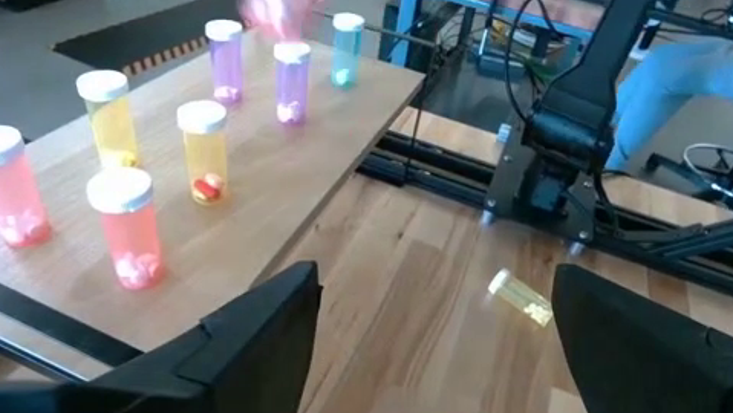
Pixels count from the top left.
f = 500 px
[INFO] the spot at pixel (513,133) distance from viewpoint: 0.668 meters.
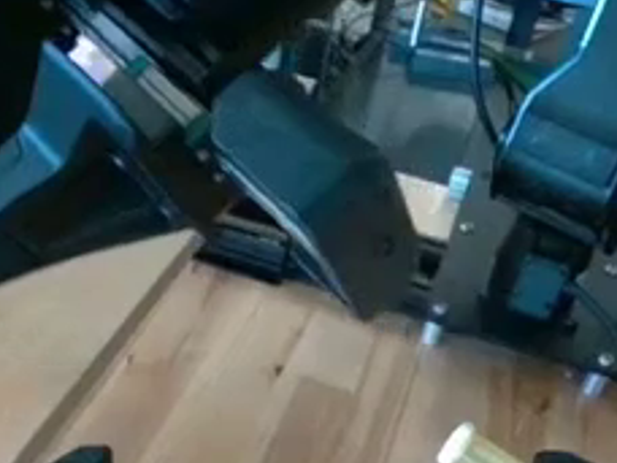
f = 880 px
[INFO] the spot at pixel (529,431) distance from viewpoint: 0.512 meters.
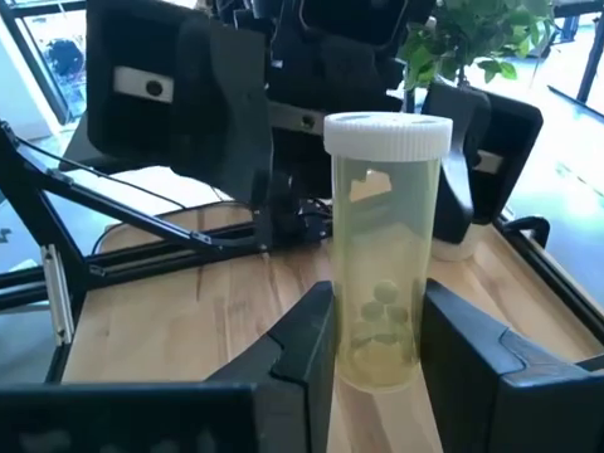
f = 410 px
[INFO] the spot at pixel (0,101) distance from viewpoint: 3.335 meters.
